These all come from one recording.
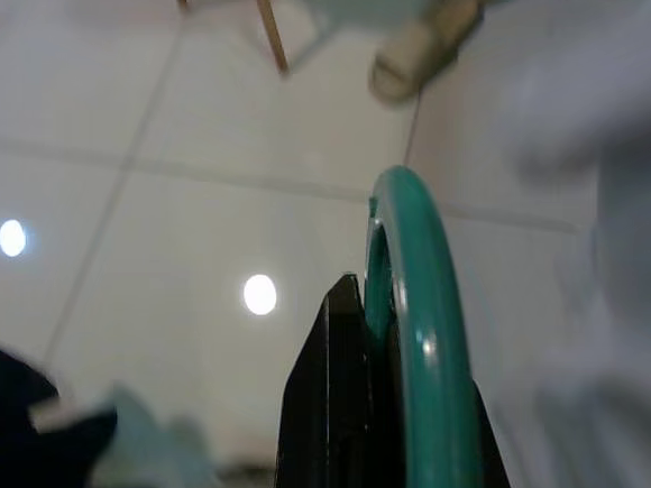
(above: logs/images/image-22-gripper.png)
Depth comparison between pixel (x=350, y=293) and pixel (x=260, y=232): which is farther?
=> pixel (x=260, y=232)
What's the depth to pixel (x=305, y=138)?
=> 88.9 centimeters
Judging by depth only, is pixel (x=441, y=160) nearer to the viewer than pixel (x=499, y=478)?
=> no
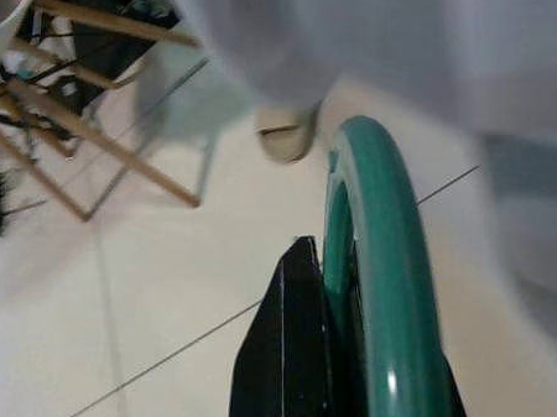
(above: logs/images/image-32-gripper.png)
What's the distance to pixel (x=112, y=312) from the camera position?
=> 107.2 centimeters
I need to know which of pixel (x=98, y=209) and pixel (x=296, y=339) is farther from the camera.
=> pixel (x=98, y=209)
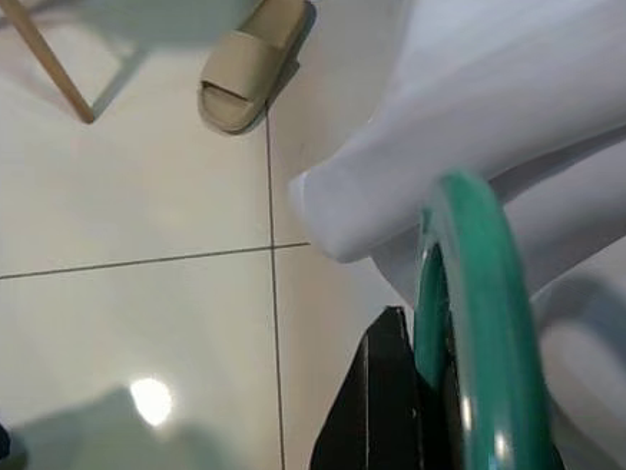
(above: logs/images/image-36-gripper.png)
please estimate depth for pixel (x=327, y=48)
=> 98.1 centimeters
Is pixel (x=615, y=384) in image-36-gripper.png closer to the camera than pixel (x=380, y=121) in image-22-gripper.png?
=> yes
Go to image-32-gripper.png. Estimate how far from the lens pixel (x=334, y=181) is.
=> 8.4 centimeters
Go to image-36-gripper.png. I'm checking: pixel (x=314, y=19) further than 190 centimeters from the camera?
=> no
